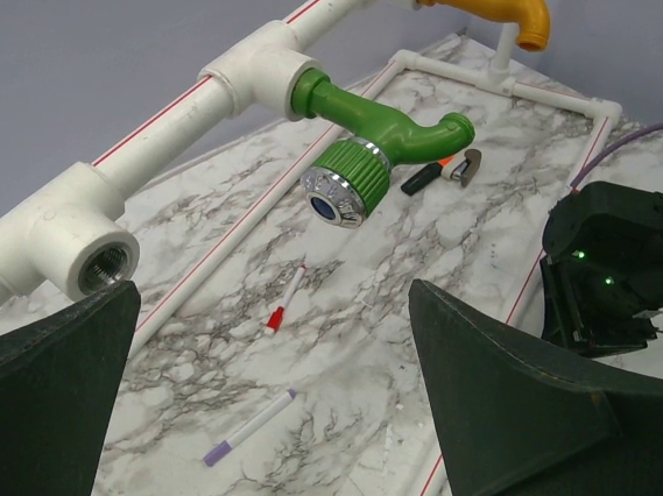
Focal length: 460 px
If I tell someone standing where the camera is to look right of the empty tee joint at pixel (93, 255) to find the green faucet at pixel (383, 140), is that correct advice?
Answer:
yes
Which way would a fan aimed from the purple-tipped pen at pixel (249, 427) at the empty tee joint at pixel (93, 255) push the air, right or left as seen by the camera?
Answer:
left
After a quarter turn clockwise of the image, which of the purple-tipped pen at pixel (249, 427) or the green faucet at pixel (383, 140) lies closer to the right edge?
Answer:
the green faucet
Horizontally speaking, is the purple-tipped pen at pixel (249, 427) between the green faucet at pixel (383, 140) and the right edge of the image?
Answer:
no
If this photo were rotated 180 degrees, which would then sit nearer the bottom edge, the purple-tipped pen at pixel (249, 427) or the green faucet at pixel (383, 140)?
Answer:
the green faucet
